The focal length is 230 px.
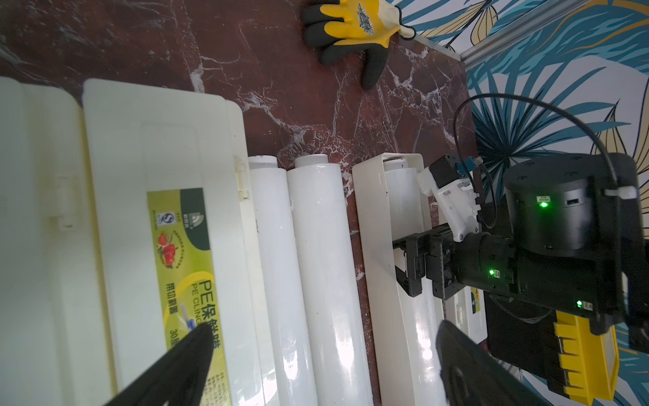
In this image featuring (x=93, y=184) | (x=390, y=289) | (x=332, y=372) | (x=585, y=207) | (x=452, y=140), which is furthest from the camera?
(x=452, y=140)

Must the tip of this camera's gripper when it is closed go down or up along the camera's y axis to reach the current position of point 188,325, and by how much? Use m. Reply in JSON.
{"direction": "down", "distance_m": 0.021}

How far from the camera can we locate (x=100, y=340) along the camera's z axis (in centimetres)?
12.3

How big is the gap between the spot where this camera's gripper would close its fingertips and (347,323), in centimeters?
17.1

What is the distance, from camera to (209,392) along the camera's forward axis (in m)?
0.143

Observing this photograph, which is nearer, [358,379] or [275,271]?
[275,271]

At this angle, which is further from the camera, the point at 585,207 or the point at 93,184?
the point at 585,207

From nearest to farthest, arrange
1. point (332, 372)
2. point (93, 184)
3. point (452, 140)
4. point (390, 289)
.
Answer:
point (93, 184) → point (332, 372) → point (390, 289) → point (452, 140)

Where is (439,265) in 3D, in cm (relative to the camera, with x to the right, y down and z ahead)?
(12.5, 6.3, 24.5)

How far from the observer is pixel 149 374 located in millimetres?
67

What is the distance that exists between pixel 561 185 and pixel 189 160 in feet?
0.846

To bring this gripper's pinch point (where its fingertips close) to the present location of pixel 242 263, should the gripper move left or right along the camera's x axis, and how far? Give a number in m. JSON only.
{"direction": "left", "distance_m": 0.057}

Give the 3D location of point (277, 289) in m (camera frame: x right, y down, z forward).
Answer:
(-0.043, 0.076, 0.212)

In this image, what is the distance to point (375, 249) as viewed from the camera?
31.9 centimetres

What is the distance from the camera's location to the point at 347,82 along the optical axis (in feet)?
1.176

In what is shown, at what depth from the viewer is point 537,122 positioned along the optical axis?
1.795 feet

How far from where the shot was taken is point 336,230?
250 millimetres

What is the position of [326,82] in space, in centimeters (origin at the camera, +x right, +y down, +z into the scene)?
(0.5, -16.5, 33.5)

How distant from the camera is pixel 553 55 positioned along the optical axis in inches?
20.22

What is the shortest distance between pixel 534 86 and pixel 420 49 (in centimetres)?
30.8

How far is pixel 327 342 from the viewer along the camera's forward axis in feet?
0.788

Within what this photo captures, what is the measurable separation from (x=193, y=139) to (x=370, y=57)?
33.4 centimetres

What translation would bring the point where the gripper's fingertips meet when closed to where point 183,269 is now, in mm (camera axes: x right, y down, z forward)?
(-87, -11, 46)

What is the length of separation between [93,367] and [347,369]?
21.1 centimetres

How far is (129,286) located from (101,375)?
4.4 cm

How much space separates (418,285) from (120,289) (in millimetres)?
266
